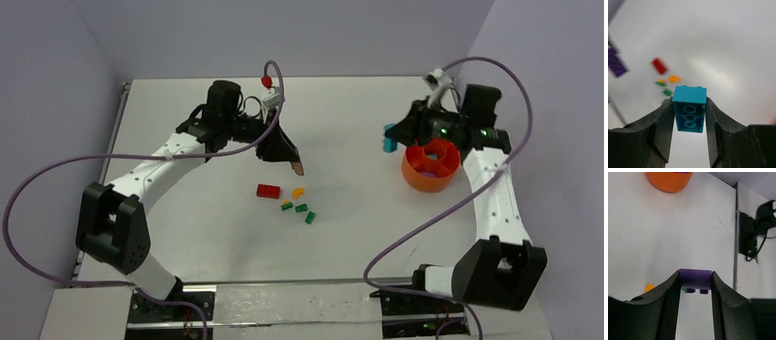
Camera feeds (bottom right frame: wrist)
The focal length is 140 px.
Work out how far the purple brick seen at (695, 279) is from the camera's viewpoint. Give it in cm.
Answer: 13.0 cm
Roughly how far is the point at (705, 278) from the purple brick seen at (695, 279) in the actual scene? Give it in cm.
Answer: 0.9 cm
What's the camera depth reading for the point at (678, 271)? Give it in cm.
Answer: 13.9 cm
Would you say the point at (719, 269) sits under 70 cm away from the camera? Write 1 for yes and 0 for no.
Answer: 1
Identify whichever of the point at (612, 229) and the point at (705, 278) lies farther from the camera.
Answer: the point at (612, 229)
